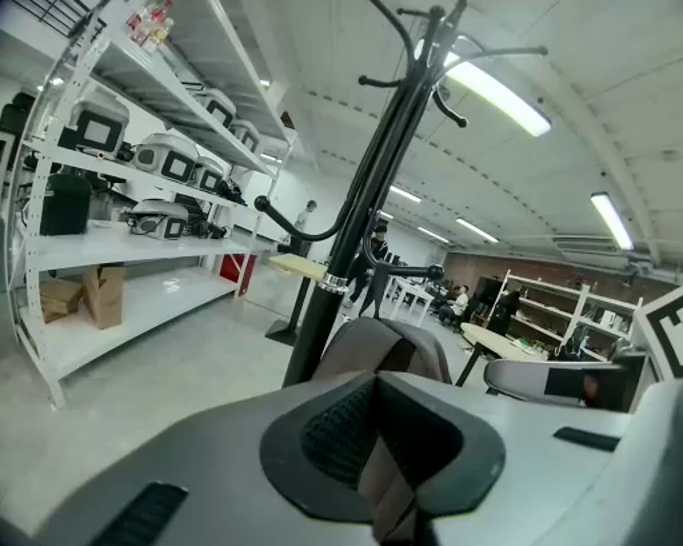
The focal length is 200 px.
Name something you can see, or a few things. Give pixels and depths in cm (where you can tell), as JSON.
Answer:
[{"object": "rack", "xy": [368, 190], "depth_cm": 27.5}, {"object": "thin dark strap", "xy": [387, 470]}]

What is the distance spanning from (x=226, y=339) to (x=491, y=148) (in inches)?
136.86

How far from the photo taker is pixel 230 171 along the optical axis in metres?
2.03

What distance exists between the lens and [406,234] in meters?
5.15

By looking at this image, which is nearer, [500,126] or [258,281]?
[500,126]

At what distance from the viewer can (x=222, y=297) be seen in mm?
2097

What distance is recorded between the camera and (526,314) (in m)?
3.12

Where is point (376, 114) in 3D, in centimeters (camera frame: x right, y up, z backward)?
(42.3, 218.0, -231.6)

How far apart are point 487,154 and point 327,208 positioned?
376.3cm

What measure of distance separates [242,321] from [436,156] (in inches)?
133.73

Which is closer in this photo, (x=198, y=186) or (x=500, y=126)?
(x=198, y=186)

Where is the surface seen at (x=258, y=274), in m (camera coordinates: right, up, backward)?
(-1.415, -0.020, -3.350)

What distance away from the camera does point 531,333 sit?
285.1 cm

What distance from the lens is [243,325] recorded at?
5.834 ft

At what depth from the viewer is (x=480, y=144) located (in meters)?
1.92

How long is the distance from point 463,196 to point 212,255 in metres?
4.32

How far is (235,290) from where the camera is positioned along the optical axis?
2.23m

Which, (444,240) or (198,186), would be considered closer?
(198,186)
